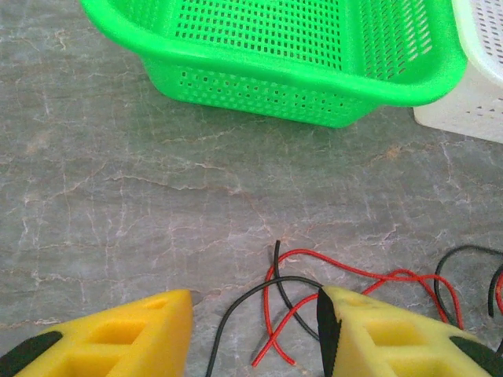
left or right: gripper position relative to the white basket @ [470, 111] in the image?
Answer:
left
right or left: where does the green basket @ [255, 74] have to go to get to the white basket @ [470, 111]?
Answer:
right
